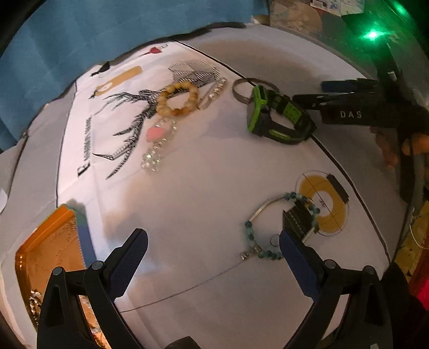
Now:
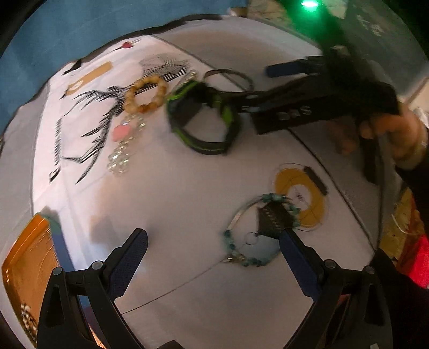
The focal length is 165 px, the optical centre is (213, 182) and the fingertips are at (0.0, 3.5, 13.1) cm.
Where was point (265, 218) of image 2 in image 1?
[290, 221]
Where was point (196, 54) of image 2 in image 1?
[224, 62]
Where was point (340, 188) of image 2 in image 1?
[361, 198]
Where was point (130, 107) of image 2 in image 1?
[163, 110]
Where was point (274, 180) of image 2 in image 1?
[299, 185]
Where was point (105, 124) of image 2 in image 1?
[137, 125]
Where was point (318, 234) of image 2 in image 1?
[337, 240]
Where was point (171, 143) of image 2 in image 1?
[204, 146]
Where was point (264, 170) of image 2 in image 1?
[290, 174]
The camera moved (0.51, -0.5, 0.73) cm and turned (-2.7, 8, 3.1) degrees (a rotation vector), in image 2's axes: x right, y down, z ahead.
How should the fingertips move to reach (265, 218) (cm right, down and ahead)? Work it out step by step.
Match in image 1: (290, 221)
Lens distortion: too large to triangulate
Estimated depth: about 12.1 cm
Right of the camera: about 4.0 cm
Down from the camera: about 2.8 cm
Offset = (right, down, depth) - fingertips = (4.0, 2.8, 12.1) - (0.0, 3.5, 13.1) = (4.0, -0.7, -1.0) cm
Would the fingertips close on that exact spot? maybe
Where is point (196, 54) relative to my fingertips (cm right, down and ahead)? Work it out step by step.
Match in image 1: (224, 62)
Lens distortion: too large to triangulate
Estimated depth: about 21.4 cm
Right of the camera: about -2.8 cm
Down from the camera: about -21.3 cm
Offset = (right, down, depth) - fingertips = (-2.8, -21.3, 21.4) - (0.0, 3.5, 13.1) = (-2.8, -24.8, 8.3) cm
Would the fingertips close on that exact spot? no
